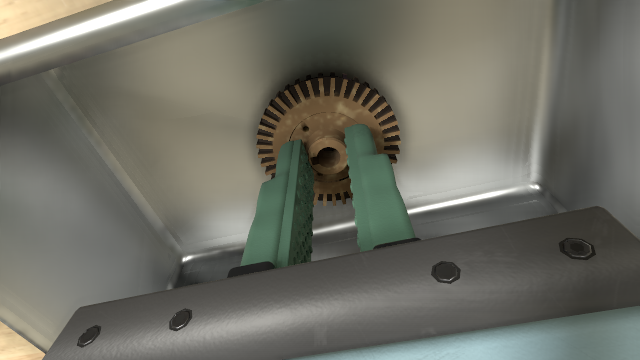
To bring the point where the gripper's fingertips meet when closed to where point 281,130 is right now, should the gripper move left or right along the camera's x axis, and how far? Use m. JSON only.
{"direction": "left", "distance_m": 0.021}

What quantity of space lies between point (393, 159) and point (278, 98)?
6.0cm

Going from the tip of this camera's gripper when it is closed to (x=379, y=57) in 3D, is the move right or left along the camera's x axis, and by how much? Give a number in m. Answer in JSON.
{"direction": "right", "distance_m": 0.023}

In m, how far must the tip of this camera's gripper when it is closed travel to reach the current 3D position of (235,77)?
0.06

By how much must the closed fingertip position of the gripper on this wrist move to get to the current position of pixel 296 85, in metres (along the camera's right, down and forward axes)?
(-0.013, -0.026, -0.014)

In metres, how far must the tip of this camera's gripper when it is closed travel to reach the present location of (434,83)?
0.06

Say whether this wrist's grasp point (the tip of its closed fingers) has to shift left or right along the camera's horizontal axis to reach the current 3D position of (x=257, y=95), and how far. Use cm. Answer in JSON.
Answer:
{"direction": "left", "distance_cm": 3.4}

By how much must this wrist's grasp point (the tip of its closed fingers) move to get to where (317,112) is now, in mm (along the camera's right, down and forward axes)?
(-5, -16, -8)

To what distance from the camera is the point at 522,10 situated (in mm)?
140

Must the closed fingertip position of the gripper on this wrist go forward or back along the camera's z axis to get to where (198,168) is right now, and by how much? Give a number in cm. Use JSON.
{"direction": "forward", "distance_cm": 3.1}

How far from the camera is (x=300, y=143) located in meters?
0.14

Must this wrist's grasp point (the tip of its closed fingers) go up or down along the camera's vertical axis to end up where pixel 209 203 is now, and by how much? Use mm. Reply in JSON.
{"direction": "down", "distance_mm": 27}

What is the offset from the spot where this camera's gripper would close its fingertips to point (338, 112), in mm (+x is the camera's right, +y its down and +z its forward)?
(4, -16, -8)

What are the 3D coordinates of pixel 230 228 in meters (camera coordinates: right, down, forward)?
(-0.055, 0.030, 0.207)

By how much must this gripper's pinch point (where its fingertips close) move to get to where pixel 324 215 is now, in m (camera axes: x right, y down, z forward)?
(-0.001, 0.034, 0.050)

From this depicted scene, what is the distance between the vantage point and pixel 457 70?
0.15 m

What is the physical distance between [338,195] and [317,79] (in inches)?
2.39

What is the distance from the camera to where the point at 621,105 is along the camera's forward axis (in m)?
0.12

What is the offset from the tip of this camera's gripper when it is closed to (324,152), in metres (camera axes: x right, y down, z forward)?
(-0.002, -0.001, 0.011)

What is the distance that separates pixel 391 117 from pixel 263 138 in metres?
0.06
